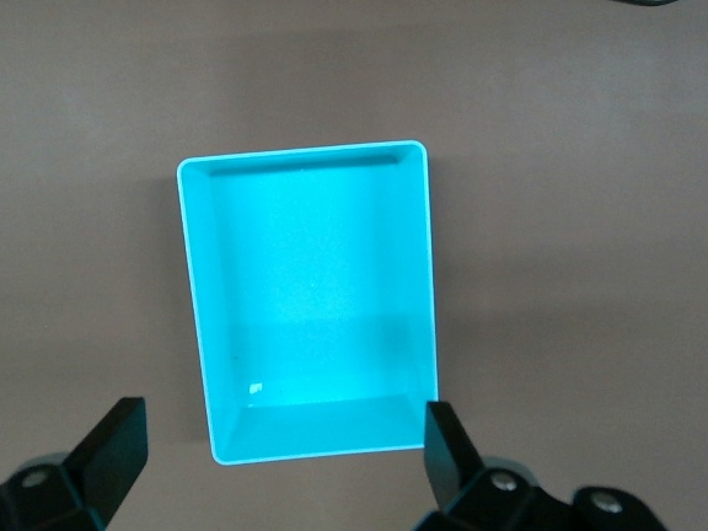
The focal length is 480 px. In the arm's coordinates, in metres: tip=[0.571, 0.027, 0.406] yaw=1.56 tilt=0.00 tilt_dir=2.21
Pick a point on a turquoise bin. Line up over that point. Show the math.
Turquoise bin: at (307, 299)
Spot straight below the gripper: (307, 249)
Offset right in the image ≈ 0.000 m
Offset up in the image ≈ -0.060 m
Image right, in the arm's axes = (cos(yaw), sin(yaw)) = (cos(1.56), sin(1.56)) = (0.011, 1.000)
Image up, in the arm's axes = (-sin(yaw), cos(yaw)) = (-1.000, 0.011)
Move = offset right · image right + offset up · image up = 0.000 · (0.011, 1.000) + (-0.060) · (-1.000, 0.011) = (0.060, -0.001) m
Goal = tip + move = (0.571, 0.027) + (0.060, -0.001) = (0.631, 0.026) m
Distance to move = √(0.060² + (-0.001)²) = 0.060 m
Lined up already (within 0.02 m)? 0.060 ≥ 0.02, so no
